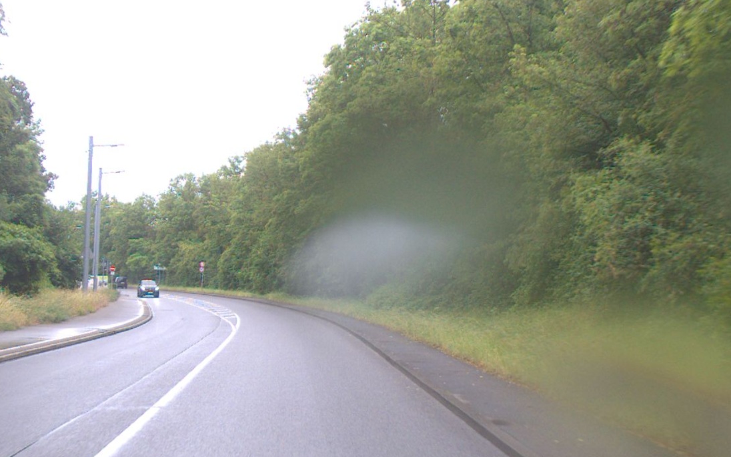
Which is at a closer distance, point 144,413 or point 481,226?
point 144,413

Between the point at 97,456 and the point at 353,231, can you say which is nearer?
the point at 97,456

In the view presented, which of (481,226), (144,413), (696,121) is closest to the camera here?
(144,413)

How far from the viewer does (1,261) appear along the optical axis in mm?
42472

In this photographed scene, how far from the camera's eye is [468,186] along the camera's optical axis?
3529 cm

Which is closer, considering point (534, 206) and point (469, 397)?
point (469, 397)

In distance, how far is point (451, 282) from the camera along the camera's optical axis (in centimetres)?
4575

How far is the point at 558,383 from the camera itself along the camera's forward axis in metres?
14.3

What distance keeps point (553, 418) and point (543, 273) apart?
20.1 meters

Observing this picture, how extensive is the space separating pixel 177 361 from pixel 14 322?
12.7m

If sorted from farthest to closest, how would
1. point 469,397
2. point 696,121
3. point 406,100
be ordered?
point 406,100 > point 696,121 > point 469,397

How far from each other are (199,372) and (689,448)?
1099cm

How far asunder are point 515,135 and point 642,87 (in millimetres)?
3558

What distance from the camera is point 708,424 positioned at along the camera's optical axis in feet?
30.8

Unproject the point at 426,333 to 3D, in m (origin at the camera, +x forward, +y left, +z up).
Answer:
(26.94, -1.52, -2.50)

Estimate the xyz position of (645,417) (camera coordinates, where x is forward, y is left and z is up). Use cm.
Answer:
(1075, -277, -179)

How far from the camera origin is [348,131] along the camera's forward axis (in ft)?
188

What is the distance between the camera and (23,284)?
4318cm

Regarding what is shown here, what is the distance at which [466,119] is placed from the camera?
41323 mm

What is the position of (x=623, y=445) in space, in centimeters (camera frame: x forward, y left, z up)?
(978, -232, -187)

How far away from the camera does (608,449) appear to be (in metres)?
9.57

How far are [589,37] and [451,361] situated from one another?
849cm

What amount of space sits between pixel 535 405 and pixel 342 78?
1930 inches
